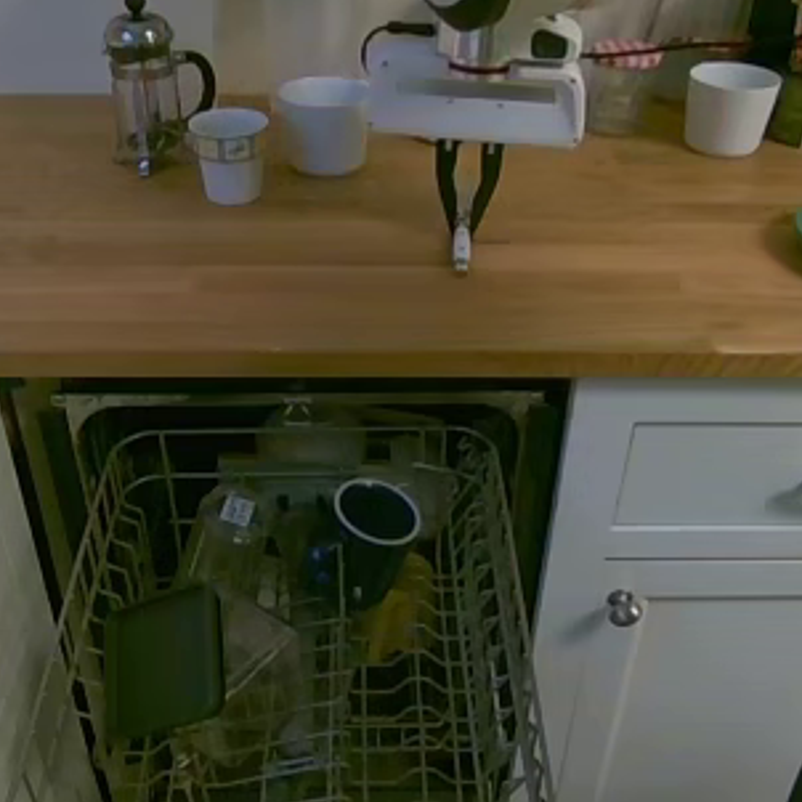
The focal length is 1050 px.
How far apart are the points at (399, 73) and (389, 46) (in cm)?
2.4
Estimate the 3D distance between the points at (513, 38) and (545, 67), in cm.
4.0
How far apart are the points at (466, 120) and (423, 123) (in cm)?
3.9
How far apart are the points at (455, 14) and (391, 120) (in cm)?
20.0
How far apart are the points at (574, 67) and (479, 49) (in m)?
0.09
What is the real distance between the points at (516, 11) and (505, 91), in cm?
15.7
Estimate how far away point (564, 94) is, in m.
0.93
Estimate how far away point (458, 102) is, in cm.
94.7
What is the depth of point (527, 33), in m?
0.89
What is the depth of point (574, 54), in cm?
89.3
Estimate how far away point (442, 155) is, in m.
0.98
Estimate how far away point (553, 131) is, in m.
0.95
